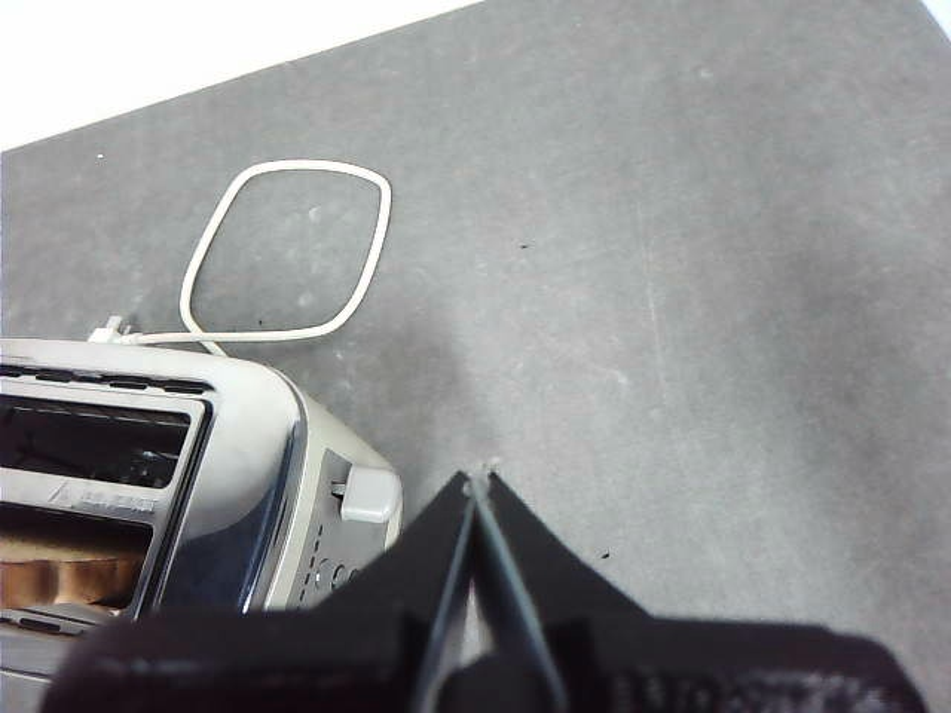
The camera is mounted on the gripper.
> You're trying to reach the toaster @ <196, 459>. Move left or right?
left
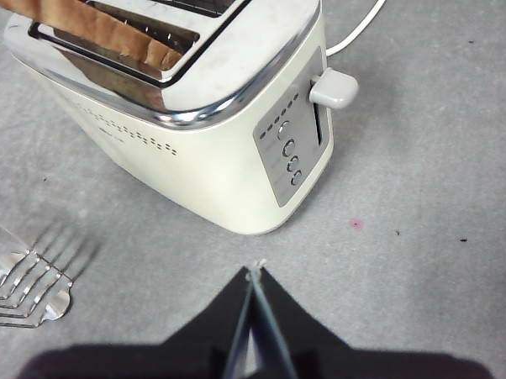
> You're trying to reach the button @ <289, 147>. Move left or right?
right
